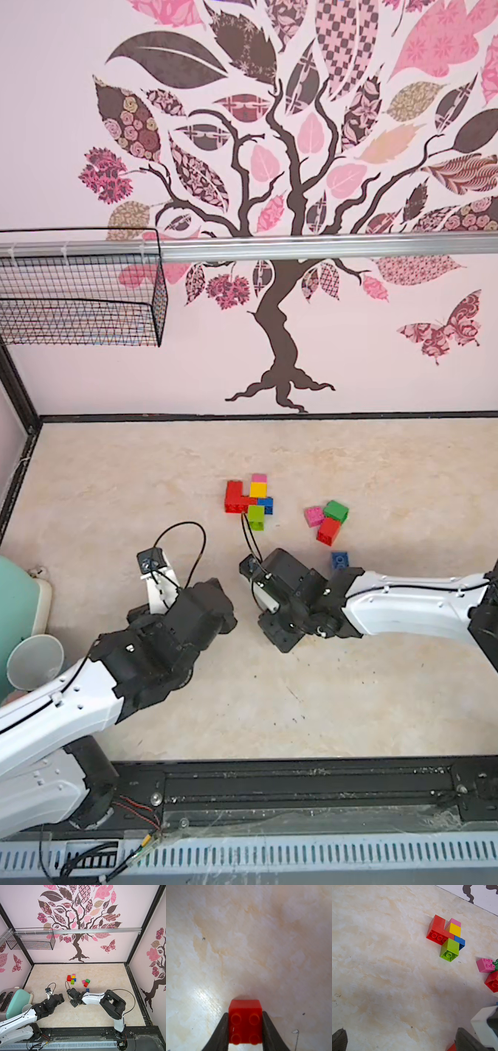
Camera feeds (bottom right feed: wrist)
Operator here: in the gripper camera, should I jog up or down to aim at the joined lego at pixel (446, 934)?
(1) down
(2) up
2
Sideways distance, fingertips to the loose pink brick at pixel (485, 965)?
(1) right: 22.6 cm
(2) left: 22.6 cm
1
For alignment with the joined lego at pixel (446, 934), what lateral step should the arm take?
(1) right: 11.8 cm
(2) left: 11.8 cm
1
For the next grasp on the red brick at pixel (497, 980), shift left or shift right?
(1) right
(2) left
1
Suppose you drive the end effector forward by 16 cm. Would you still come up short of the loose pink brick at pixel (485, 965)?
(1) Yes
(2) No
1
